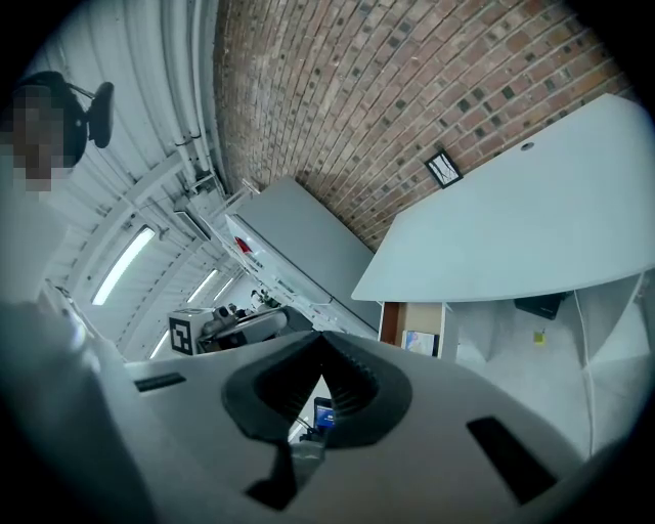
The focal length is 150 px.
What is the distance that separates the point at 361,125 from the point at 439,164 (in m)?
0.408

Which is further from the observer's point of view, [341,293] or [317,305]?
[317,305]

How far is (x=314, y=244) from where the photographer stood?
103.4 cm

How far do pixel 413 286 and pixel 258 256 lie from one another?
1.055 m

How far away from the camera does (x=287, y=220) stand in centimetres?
99.3

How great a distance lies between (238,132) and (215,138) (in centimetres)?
55.6

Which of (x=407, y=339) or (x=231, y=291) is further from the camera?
(x=231, y=291)

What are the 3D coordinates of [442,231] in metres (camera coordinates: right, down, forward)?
(0.388, -0.084, 0.437)

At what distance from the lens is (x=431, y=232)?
0.490m

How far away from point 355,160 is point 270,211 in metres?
0.612

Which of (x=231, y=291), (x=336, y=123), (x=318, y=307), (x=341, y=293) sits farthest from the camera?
(x=231, y=291)

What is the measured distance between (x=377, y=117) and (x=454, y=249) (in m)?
0.657

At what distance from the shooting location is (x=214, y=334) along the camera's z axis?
17.7cm

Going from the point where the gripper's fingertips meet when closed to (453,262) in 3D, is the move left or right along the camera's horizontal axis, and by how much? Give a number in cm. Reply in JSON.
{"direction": "right", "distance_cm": 33.3}

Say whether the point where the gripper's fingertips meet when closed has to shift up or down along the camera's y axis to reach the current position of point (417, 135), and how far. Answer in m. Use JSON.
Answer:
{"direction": "up", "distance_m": 0.585}

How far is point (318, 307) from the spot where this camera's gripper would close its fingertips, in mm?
1243

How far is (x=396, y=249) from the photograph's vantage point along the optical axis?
0.632 meters

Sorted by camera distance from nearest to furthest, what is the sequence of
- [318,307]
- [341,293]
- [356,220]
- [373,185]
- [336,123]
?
[336,123]
[373,185]
[341,293]
[356,220]
[318,307]

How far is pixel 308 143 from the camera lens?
33.58 inches

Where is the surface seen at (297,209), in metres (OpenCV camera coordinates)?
(-0.193, -0.335, 1.042)

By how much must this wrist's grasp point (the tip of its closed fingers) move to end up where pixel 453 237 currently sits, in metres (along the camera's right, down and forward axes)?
(0.384, -0.110, 0.268)

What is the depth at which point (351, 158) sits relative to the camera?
2.580ft

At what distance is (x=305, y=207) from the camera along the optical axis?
1.071m

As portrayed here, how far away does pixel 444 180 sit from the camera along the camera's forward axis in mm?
562

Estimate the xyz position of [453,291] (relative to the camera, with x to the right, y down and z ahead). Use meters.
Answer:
(0.281, 0.074, 0.277)

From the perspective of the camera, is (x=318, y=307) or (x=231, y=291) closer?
(x=318, y=307)

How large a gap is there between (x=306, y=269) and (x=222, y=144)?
169.9 cm
